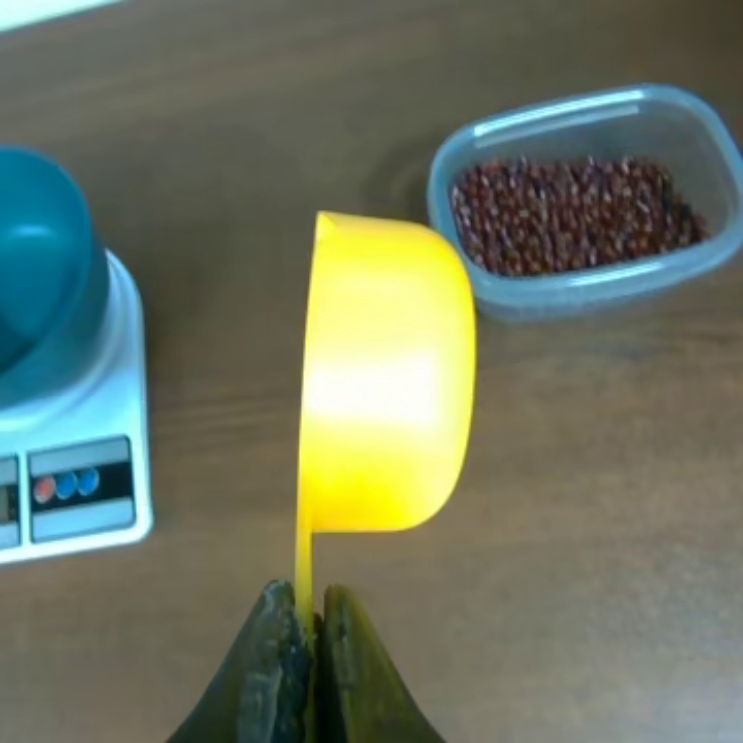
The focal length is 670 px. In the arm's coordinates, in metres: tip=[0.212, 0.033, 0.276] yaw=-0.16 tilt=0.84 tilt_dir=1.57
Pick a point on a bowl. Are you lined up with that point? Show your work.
Bowl: at (655, 122)
Spot straight below the gripper: (413, 642)
Gap right in the picture ≈ 0.154 m
Gap up in the picture ≈ 0.276 m
Picture right, in the arm's axes = (cos(yaw), sin(yaw)) = (cos(-0.16), sin(-0.16)) = (0.987, -0.159)
Picture up, in the arm's axes = (-sin(yaw), cos(yaw)) = (0.159, 0.987)
Move = gap right * picture right + gap up * picture up = 0.154 * (0.987, -0.159) + 0.276 * (0.159, 0.987) = (0.196, 0.248) m
Goal = tip + move = (0.212, 0.033) + (0.196, 0.248) = (0.408, 0.281) m
Distance to move = sqrt(0.196^2 + 0.248^2) = 0.316 m
Lined up (within 0.02 m)? 0.316 >= 0.02, so no
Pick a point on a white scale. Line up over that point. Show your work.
White scale: at (29, 471)
Spot straight below the gripper: (413, 642)
Gap right in the picture ≈ -0.229 m
Gap up in the picture ≈ 0.095 m
Picture right, in the arm's axes = (cos(yaw), sin(yaw)) = (cos(-0.16), sin(-0.16)) = (0.987, -0.159)
Picture up, in the arm's axes = (-sin(yaw), cos(yaw)) = (0.159, 0.987)
Move = gap right * picture right + gap up * picture up = -0.229 * (0.987, -0.159) + 0.095 * (0.159, 0.987) = (-0.211, 0.130) m
Goal = tip + move = (0.212, 0.033) + (-0.211, 0.130) = (0.001, 0.163) m
Distance to move = sqrt((-0.211)^2 + 0.130^2) = 0.248 m
Lined up before the move (within 0.02 m)? 0.248 >= 0.02, so no
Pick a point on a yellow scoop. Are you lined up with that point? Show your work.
Yellow scoop: at (389, 341)
Spot straight below the gripper: (413, 642)
Gap right in the picture ≈ 0.012 m (measured in the arm's xy plane; from this camera angle, the point appears left of the landing spot)
Gap up in the picture ≈ 0.038 m
Picture right, in the arm's axes = (cos(yaw), sin(yaw)) = (cos(-0.16), sin(-0.16)) = (0.987, -0.159)
Picture up, in the arm's axes = (-sin(yaw), cos(yaw)) = (0.159, 0.987)
Move = gap right * picture right + gap up * picture up = 0.012 * (0.987, -0.159) + 0.038 * (0.159, 0.987) = (0.018, 0.036) m
Goal = tip + move = (0.212, 0.033) + (0.018, 0.036) = (0.230, 0.069) m
Distance to move = sqrt(0.018^2 + 0.036^2) = 0.040 m
Lined up (within 0.02 m)? 0.040 >= 0.02, so no
